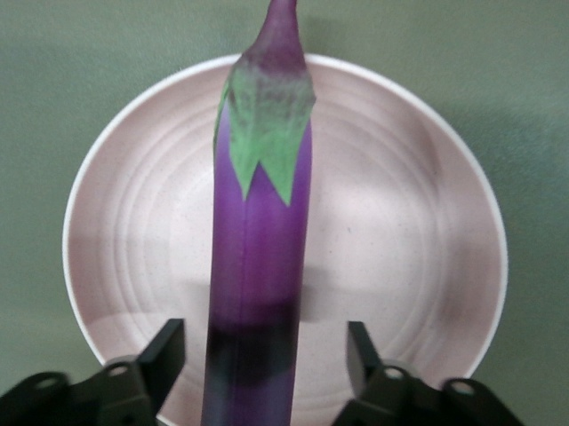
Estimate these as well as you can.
Operator: To point the jaws dead-on at the pink plate seen at <409, 267>, how much should they move horizontally and vertically in the end effector's frame? A rough figure will do. Write numbers in words.
Robot: right by seven centimetres, then up by four centimetres
Operator: Current distance from fingertips to the eggplant seen at <260, 267>? A rough figure will do. Write numbers in words.
Robot: six centimetres
